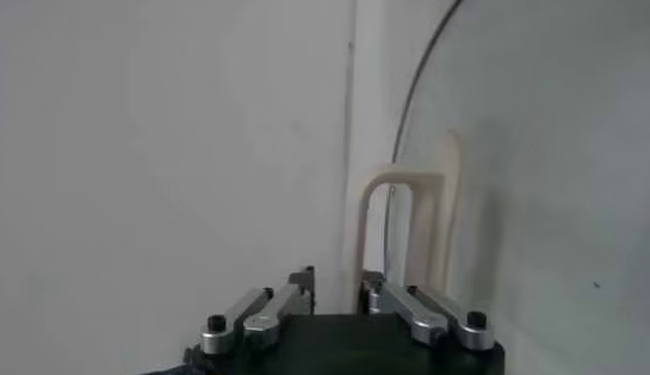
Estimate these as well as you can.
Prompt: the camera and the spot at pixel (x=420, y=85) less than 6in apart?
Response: no

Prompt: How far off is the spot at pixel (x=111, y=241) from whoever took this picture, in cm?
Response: roughly 51.8cm

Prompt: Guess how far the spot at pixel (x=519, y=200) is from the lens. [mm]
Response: roughly 180mm

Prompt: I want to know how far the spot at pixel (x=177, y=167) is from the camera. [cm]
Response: roughly 51.1cm

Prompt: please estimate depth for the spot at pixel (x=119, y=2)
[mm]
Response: roughly 460mm

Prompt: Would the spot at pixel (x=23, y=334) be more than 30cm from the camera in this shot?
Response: yes

